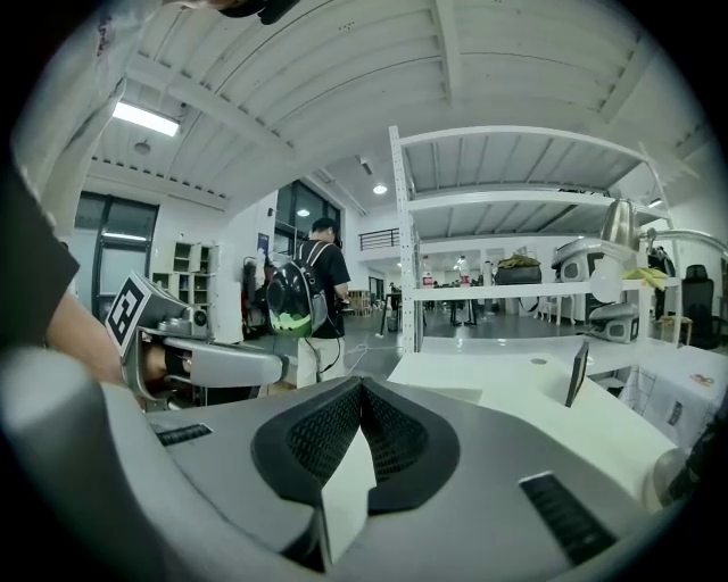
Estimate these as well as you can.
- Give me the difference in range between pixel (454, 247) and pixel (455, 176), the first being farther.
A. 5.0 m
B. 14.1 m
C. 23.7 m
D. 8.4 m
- A. 5.0 m
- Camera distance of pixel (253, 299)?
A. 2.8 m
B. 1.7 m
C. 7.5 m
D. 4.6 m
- A. 2.8 m
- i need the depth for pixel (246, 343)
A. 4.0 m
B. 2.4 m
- B. 2.4 m
